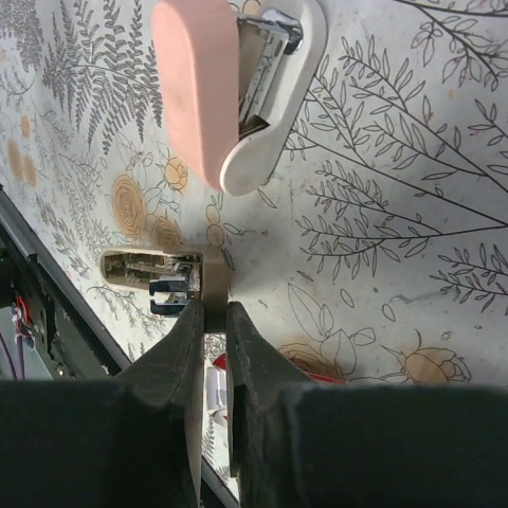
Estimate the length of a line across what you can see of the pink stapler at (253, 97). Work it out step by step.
True size ≈ 4.7 cm
Endpoints: (163, 97), (303, 97)
Apparent size = 303 − 163 = 140 px
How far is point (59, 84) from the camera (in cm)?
28.3
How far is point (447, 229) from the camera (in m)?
0.115
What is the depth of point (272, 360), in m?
0.089
